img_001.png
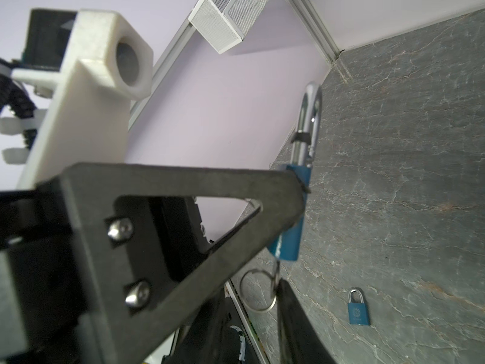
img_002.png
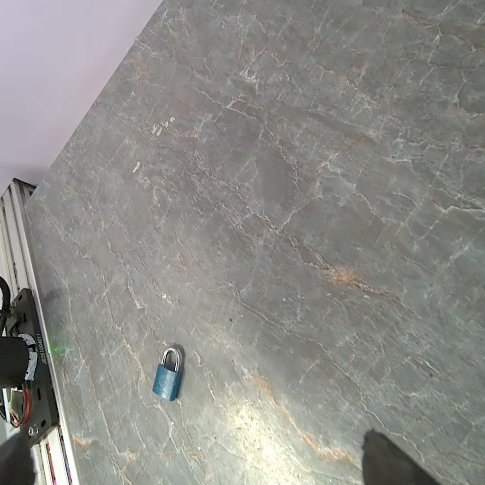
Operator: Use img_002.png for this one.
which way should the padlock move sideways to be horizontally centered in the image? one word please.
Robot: Right
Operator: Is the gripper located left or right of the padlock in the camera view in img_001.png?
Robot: Left
